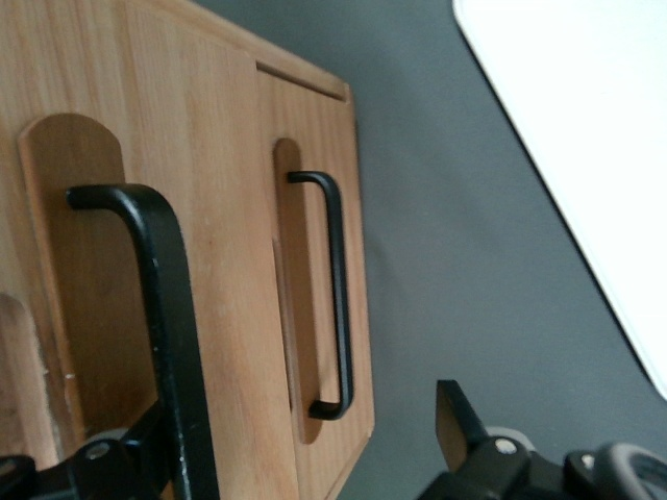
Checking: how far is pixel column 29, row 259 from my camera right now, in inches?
around 4.5 inches
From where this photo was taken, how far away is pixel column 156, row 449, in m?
around 0.109 metres
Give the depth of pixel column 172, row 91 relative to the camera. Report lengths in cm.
around 16.8 centimetres
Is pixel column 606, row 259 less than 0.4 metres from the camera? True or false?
true
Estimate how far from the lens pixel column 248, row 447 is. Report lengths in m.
around 0.208 metres
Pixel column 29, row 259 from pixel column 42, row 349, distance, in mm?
around 27 millimetres
